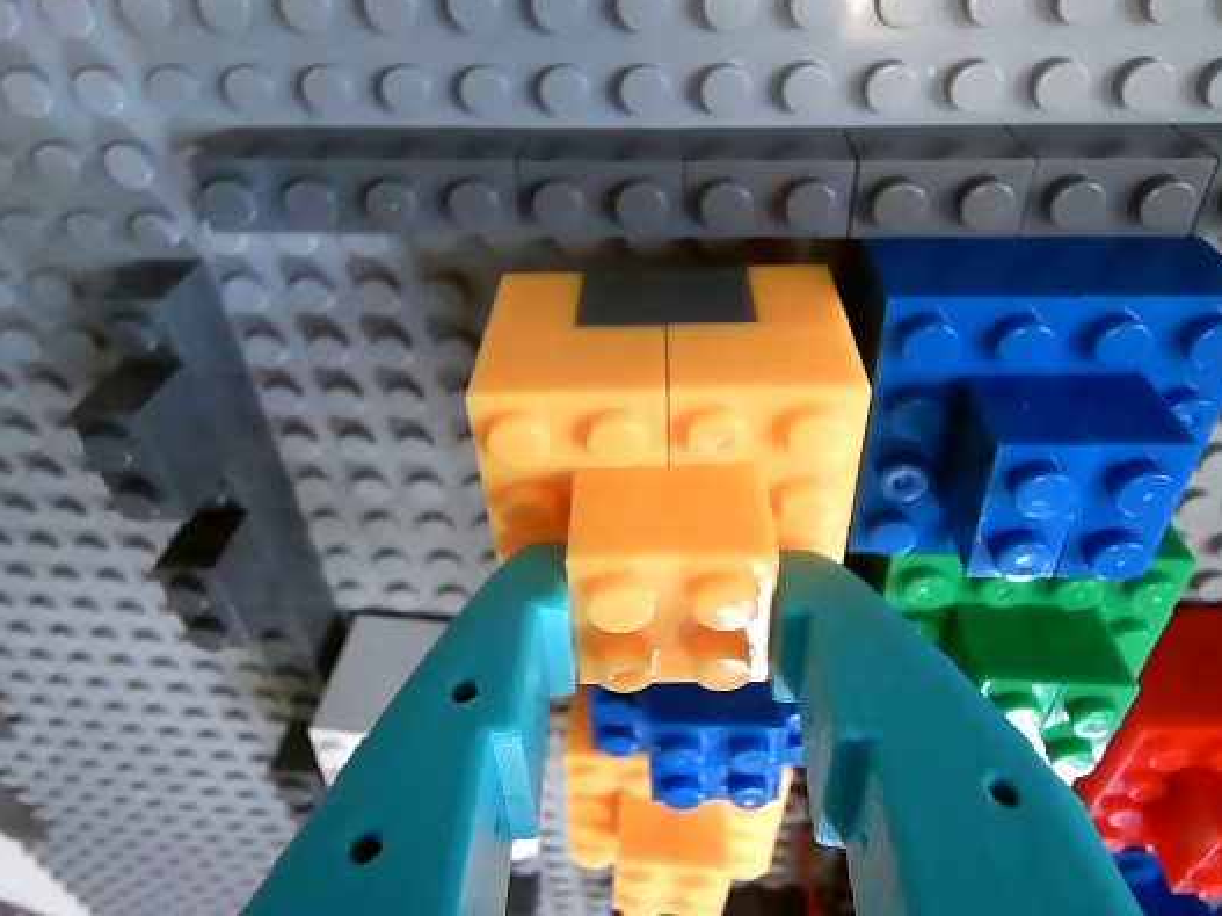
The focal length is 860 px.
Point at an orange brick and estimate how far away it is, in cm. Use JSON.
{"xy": [673, 555], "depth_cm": 6.9}
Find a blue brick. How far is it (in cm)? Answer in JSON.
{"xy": [719, 743], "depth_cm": 9.9}
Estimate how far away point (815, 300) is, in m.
0.081
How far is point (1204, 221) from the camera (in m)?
0.079
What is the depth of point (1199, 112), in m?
0.081
